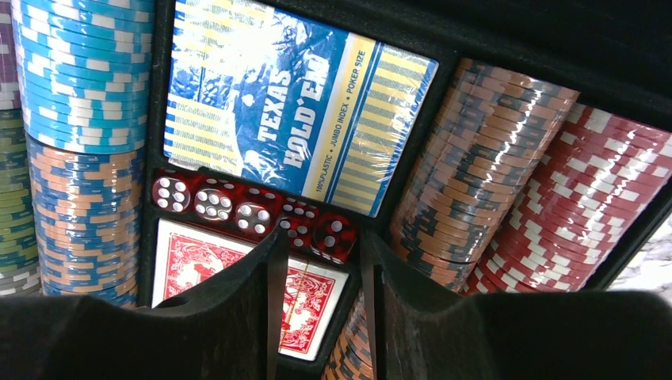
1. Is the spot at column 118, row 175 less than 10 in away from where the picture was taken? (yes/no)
Yes.
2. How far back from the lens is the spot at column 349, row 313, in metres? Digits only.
0.170
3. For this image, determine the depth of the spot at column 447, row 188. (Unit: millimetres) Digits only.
119
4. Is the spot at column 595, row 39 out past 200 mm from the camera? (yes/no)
No.
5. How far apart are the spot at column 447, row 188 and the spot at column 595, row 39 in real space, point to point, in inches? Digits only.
2.4
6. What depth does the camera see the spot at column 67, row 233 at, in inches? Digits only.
5.2
